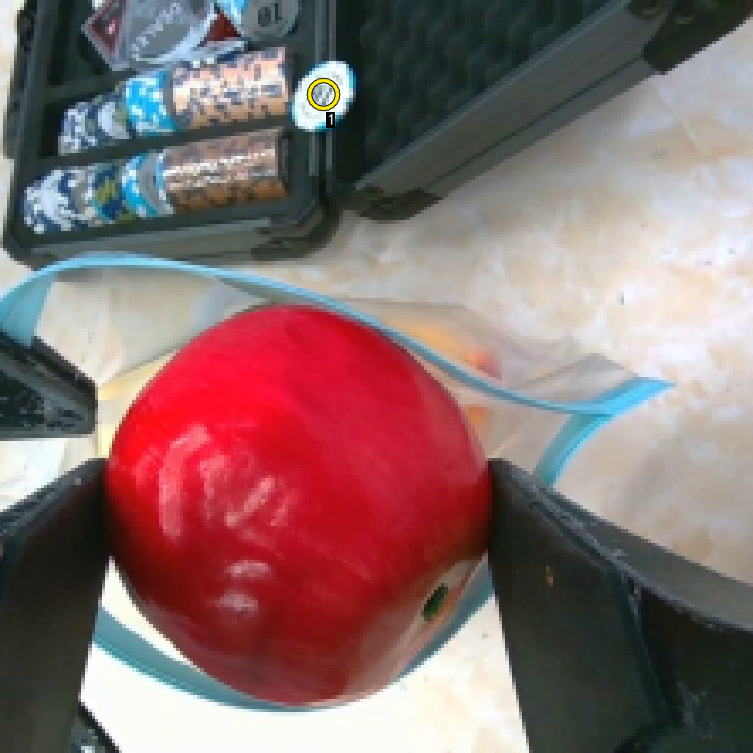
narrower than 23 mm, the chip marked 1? no
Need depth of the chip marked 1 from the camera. roughly 361 mm
